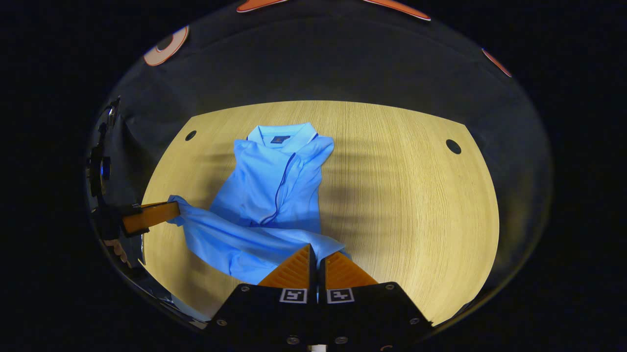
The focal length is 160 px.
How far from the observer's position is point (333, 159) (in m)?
0.323

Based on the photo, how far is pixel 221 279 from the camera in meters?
0.209

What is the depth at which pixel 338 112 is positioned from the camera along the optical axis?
0.416 metres

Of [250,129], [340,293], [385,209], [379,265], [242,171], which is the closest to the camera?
[340,293]

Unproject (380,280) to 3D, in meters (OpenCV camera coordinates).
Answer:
(0.106, 0.183, 0.186)

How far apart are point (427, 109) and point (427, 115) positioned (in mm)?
28

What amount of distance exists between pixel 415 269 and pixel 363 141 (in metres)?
0.326

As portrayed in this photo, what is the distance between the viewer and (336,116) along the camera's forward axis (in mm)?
407

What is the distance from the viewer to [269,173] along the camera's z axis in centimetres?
29.6

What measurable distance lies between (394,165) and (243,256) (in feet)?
1.109

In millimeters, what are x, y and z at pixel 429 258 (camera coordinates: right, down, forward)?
(206, 161, 189)

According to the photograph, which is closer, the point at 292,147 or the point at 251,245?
the point at 251,245

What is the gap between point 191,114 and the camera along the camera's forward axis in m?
0.493

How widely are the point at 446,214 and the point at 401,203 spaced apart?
0.381 ft

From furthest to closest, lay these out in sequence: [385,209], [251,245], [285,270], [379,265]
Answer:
[385,209]
[379,265]
[251,245]
[285,270]

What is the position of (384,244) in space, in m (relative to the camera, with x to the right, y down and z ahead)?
(0.115, 0.121, 0.221)

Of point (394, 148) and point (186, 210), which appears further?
point (394, 148)

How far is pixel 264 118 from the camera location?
43.6 centimetres

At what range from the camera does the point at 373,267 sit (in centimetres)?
20.1

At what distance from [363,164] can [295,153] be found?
0.141 m

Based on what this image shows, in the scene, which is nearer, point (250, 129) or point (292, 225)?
point (292, 225)

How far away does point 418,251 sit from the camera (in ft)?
0.666

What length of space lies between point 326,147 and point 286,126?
0.147 metres
